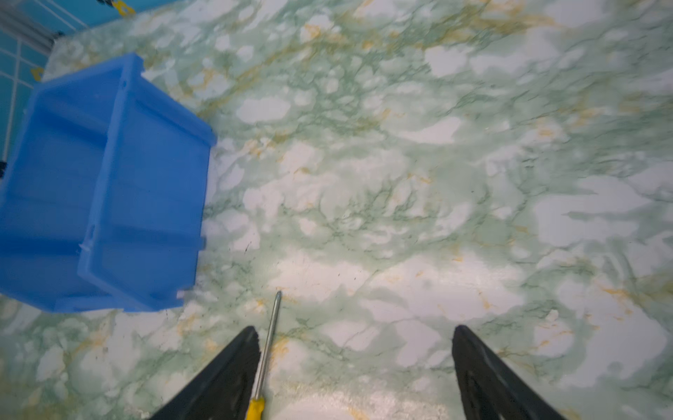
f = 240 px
<question>Calculate the distance from the surface at (582, 141) to the surface at (368, 278). [metres] Use a full sentence.</question>
<answer>The actual distance between the surface at (582, 141) and the surface at (368, 278) is close to 0.235 m.</answer>
<question>What's the camera depth reading for the surface at (390, 230), in metres? Use a full sentence.</question>
<answer>The camera sees the surface at (390, 230) at a depth of 0.242 m.</answer>
<question>What's the distance from my viewpoint to the surface at (368, 278), in metres? Use a full sentence.</question>
<answer>The depth of the surface at (368, 278) is 0.237 m.</answer>
